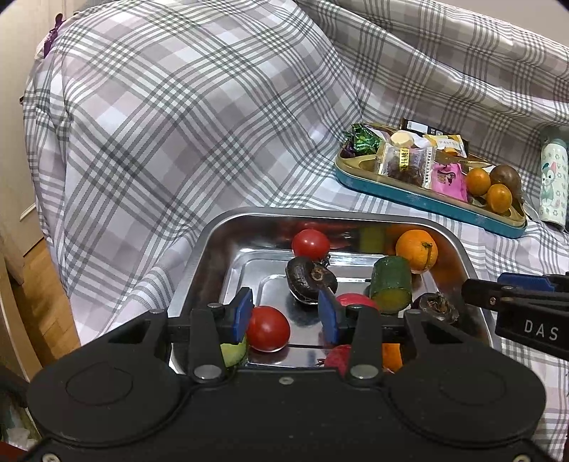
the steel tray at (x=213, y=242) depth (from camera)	23.8 cm
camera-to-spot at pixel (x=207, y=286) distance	21.3 cm
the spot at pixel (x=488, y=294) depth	13.3 cm
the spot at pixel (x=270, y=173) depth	33.3 cm
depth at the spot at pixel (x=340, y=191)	34.7 cm
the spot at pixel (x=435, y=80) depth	35.1 cm
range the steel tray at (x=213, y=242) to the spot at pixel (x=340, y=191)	18.7 cm
